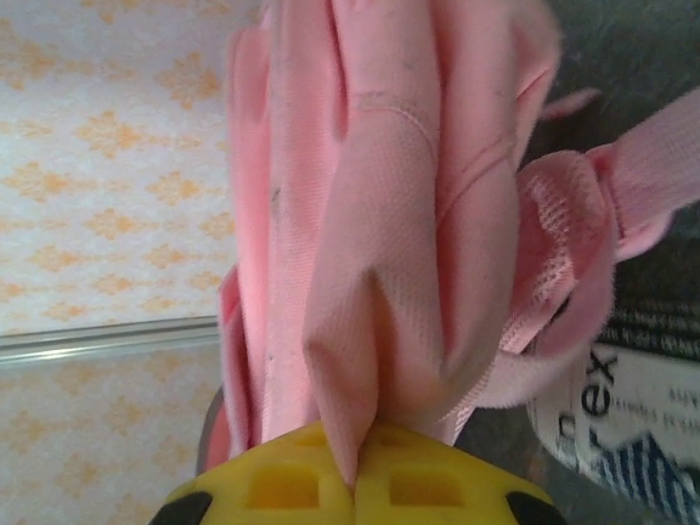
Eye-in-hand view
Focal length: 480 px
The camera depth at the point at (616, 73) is 0.173 m.
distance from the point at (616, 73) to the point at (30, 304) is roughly 0.711 m
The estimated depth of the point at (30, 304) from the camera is 0.636 m.
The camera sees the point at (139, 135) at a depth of 0.435 m.
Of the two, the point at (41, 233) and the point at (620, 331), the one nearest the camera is the point at (620, 331).
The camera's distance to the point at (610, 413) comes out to 0.144 m.
